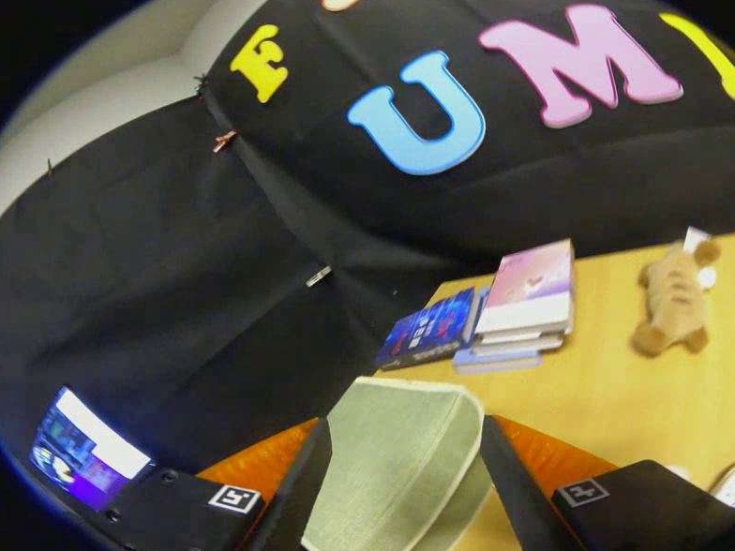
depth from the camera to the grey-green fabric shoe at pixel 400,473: 23.2 cm
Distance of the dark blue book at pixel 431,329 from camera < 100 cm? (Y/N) Y
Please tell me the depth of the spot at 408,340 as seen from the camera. 69.9 cm
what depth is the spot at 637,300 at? 40.1 cm
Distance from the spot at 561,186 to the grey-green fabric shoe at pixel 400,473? 68.5 cm
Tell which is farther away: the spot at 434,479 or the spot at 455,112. the spot at 455,112
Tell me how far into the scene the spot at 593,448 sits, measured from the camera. 24.5 cm
